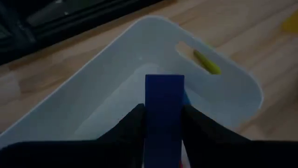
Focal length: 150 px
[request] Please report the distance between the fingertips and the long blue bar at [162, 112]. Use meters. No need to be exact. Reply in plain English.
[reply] Roughly 0.02m.
